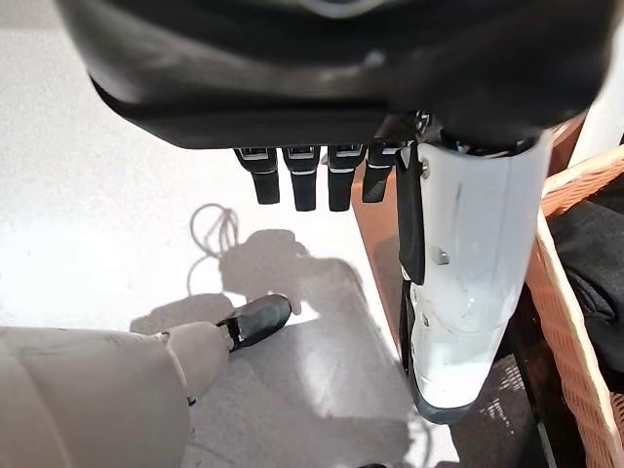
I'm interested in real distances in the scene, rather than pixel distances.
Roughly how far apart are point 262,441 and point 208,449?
0.265 feet

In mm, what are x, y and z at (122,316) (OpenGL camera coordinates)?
(-312, -136, -495)

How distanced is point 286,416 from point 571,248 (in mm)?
455

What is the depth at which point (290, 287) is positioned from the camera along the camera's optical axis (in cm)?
55.0

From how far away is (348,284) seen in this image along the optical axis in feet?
1.863

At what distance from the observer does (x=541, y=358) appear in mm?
269

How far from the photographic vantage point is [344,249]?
584 millimetres

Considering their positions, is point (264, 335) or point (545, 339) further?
point (264, 335)

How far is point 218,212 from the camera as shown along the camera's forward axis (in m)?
0.561

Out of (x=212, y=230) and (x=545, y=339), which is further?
(x=212, y=230)

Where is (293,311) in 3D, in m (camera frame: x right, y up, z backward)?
(-0.046, -0.140, -0.540)

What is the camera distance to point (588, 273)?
0.230 metres

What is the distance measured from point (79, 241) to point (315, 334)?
416mm

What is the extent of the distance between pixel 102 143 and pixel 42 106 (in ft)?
0.421

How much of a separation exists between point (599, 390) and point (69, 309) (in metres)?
0.639

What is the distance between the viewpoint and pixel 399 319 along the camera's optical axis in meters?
0.565

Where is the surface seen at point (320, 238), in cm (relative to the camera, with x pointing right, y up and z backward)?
(0.0, -1.5, -58.1)

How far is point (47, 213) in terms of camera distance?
0.513 meters

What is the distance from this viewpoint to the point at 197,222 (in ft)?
1.804

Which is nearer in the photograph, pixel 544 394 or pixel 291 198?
pixel 544 394

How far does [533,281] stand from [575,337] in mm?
51
